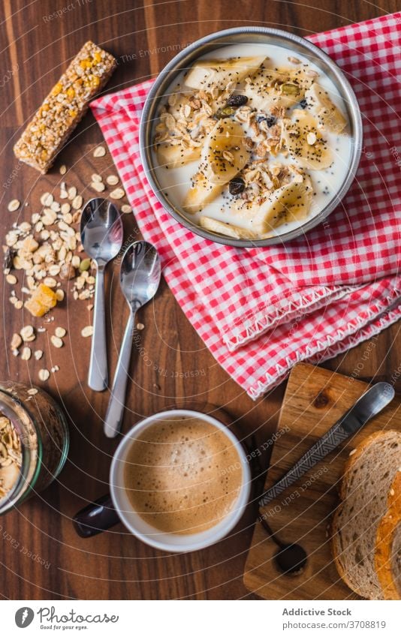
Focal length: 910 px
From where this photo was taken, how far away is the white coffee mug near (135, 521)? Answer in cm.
58.1 centimeters, roughly.
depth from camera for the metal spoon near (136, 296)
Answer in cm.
Its depth is about 62.0 centimeters.
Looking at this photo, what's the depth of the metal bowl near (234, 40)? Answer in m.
That's 0.579 meters.
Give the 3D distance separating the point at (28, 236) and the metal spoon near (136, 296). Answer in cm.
approx 8.8 centimeters
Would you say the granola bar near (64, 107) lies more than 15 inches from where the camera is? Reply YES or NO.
YES
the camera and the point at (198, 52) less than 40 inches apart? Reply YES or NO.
YES
